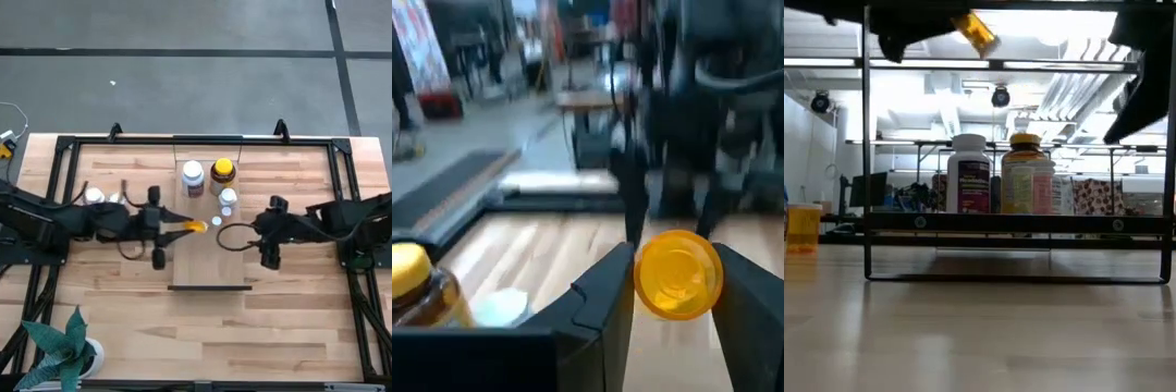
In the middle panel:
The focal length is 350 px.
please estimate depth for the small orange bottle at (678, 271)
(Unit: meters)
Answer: 0.09 meters
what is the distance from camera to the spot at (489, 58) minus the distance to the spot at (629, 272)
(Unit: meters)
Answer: 5.44 meters
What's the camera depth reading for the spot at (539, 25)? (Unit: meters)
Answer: 5.27 meters
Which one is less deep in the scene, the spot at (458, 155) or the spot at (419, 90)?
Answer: The spot at (458, 155)
